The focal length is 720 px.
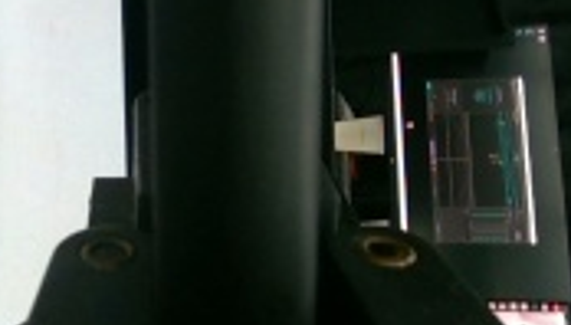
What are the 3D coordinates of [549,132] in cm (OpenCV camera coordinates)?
(58.8, -7.4, 177.8)

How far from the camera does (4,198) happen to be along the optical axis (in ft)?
0.861

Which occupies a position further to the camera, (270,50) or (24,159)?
(24,159)

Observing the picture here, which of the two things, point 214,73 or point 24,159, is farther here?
point 24,159

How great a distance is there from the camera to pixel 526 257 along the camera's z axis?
68.61 inches

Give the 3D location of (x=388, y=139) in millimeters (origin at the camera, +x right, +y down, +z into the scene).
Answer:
(229, -58, 1745)

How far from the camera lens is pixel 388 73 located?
1758mm

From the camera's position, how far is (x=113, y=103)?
1.282 feet

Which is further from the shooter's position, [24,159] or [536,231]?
[536,231]

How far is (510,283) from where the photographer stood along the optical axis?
1733 mm

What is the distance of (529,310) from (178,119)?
1.795m

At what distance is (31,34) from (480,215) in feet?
5.115

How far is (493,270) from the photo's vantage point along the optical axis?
5.686 feet

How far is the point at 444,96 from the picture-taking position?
176.5cm

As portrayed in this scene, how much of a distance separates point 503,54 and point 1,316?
1674 millimetres

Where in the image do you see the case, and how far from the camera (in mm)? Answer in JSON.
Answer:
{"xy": [231, 1], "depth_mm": 51}

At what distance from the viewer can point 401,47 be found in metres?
1.804

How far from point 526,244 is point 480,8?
0.599 m
